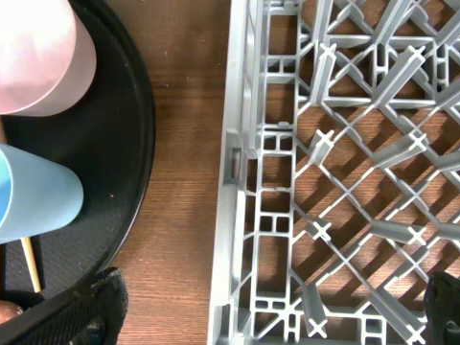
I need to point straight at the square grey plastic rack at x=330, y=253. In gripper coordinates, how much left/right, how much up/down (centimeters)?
Right by 4.9 cm and down by 10.2 cm.
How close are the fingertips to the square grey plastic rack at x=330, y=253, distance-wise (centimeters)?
18.1 cm.
